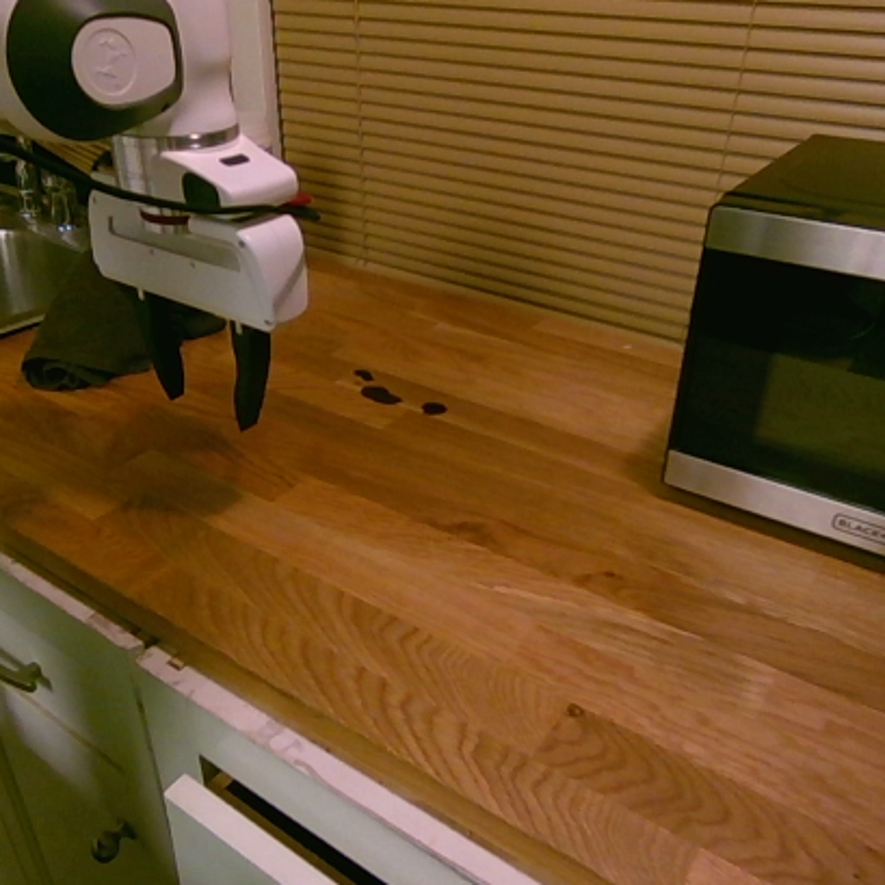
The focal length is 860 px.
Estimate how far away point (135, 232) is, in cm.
63.3
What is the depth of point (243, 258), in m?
0.567
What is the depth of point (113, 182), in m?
0.638
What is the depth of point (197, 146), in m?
0.553
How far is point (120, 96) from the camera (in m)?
0.475
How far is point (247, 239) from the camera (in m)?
0.548
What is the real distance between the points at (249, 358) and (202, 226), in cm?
10.3
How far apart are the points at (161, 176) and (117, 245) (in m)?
0.116
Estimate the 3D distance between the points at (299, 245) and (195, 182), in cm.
7.7
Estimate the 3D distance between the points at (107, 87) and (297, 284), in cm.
16.8
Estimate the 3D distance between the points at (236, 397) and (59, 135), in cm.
22.5
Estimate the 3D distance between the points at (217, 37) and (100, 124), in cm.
11.0
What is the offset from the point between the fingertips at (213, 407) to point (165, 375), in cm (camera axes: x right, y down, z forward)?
-3.9, -2.6, 0.3
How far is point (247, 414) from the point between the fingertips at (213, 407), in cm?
5.1
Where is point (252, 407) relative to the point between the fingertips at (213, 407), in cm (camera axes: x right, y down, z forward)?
3.8, 0.2, -3.6
